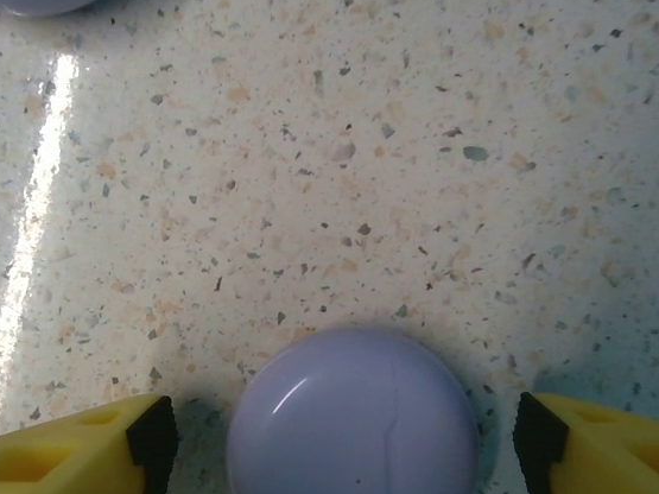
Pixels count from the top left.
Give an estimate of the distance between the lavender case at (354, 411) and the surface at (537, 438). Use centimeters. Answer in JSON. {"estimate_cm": 3.3}
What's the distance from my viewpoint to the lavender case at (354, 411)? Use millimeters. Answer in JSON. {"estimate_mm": 84}
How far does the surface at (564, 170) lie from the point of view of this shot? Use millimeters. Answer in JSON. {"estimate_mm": 102}
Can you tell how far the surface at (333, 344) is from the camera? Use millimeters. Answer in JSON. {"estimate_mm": 88}
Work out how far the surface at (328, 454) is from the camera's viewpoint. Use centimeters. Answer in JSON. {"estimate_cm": 8.4}
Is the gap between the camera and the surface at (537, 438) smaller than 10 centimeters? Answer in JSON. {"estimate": true}
